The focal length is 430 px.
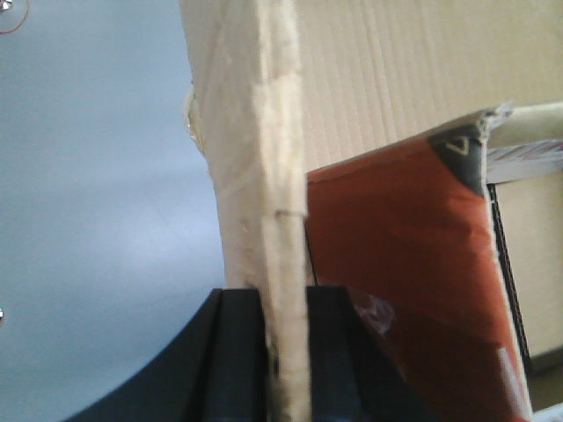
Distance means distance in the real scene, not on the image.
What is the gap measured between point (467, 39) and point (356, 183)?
20.9 centimetres

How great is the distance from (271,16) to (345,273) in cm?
14.3

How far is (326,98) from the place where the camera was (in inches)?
11.04

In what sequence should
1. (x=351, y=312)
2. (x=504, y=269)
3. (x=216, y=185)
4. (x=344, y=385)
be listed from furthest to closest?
(x=504, y=269)
(x=216, y=185)
(x=351, y=312)
(x=344, y=385)

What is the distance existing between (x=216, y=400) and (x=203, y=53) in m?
0.106

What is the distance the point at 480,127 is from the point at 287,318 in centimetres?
6.3

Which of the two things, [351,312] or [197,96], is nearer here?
[351,312]

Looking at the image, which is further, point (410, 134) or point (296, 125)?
point (410, 134)

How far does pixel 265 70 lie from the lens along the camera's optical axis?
0.079m

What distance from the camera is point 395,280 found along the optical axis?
5.88 inches

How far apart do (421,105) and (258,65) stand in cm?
24.2

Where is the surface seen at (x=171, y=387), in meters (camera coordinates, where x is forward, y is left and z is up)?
(0.069, 0.016, -0.031)

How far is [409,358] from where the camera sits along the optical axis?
0.156 metres

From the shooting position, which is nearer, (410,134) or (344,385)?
(344,385)

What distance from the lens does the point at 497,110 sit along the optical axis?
10.5 cm

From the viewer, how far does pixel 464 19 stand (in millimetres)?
306

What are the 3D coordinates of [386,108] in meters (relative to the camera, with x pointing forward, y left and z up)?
(0.290, -0.077, 0.056)

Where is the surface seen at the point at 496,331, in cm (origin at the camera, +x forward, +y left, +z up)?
(11.1, -5.7, -3.5)

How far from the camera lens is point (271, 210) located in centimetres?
8.2

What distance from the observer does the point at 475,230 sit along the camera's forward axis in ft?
0.353

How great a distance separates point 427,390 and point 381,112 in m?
0.184

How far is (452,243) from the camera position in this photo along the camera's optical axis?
0.378 feet

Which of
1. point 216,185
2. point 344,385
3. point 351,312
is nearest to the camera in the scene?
point 344,385
